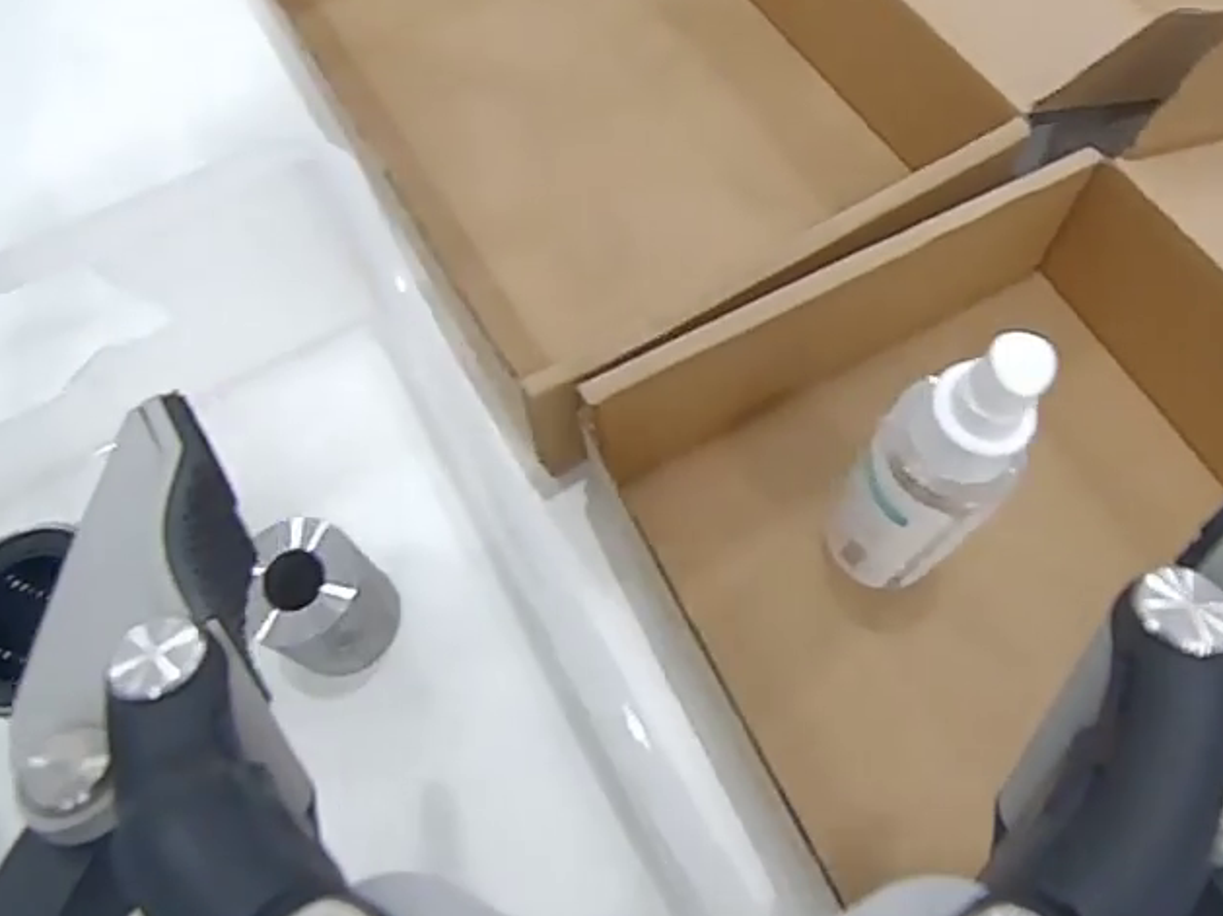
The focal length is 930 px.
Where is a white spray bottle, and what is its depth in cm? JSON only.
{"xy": [945, 456], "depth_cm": 22.9}
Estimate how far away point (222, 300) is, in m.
0.323
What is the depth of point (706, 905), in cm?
27.0
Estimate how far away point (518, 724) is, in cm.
29.7
